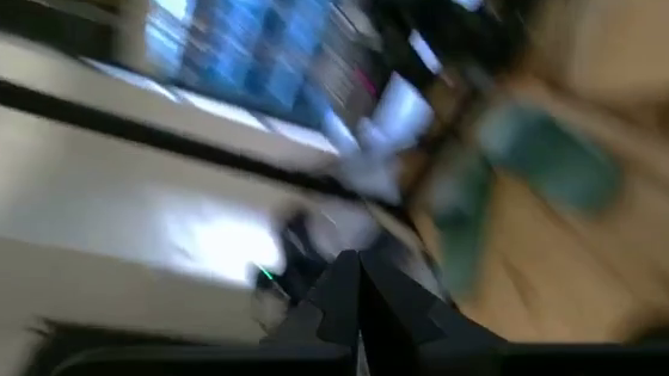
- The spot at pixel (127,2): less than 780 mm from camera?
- No
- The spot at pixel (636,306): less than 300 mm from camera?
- No
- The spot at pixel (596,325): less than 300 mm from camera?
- No
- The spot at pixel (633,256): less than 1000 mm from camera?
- Yes
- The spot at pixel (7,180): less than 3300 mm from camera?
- Yes
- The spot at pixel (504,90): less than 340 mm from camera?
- No
